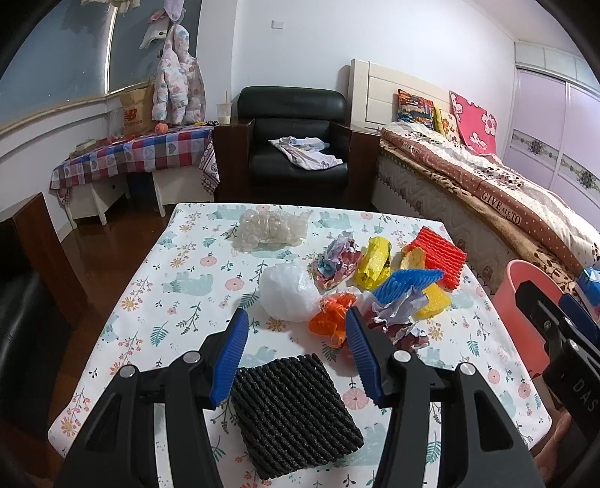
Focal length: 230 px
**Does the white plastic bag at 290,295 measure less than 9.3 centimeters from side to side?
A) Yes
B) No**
A

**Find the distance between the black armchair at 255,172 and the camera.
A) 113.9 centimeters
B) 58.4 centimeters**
A

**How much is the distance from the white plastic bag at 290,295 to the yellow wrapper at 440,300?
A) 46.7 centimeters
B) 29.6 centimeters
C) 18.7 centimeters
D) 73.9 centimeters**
C

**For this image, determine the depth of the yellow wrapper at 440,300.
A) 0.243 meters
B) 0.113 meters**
A

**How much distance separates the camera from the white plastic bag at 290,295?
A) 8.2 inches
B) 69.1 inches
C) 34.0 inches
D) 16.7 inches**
A

